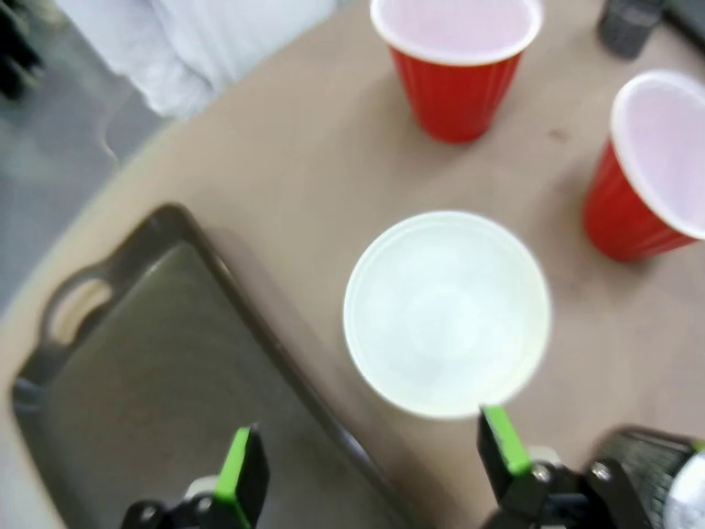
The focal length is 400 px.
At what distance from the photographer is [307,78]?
12.59 inches

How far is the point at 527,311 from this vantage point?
0.657 ft

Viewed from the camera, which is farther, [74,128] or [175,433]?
[74,128]

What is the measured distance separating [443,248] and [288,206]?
0.130 metres

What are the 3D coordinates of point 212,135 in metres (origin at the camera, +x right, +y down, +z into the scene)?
(-0.124, -0.120, 0.325)

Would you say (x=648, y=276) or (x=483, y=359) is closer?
(x=483, y=359)

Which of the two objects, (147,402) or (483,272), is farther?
(147,402)

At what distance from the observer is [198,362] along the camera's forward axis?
0.274 m

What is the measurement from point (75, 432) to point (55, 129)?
2216 millimetres

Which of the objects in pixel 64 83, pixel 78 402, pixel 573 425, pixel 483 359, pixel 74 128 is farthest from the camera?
pixel 64 83

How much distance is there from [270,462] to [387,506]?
0.084 metres

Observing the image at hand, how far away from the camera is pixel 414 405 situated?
0.651ft

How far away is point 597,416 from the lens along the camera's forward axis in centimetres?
22.0

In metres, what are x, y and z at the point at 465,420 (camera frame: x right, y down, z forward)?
(0.073, 0.096, 0.238)

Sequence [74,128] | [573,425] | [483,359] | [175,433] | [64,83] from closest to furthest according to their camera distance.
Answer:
[483,359] < [573,425] < [175,433] < [74,128] < [64,83]

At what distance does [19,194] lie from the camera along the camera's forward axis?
164.6cm

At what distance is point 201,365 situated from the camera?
0.898 feet

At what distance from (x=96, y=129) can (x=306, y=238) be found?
194.2 centimetres

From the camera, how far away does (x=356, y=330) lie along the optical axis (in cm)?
21.4

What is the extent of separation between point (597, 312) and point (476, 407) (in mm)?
119

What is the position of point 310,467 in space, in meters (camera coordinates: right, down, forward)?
(-0.028, 0.131, 0.243)

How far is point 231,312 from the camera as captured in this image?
27.9 centimetres

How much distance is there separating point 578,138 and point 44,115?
2.670m
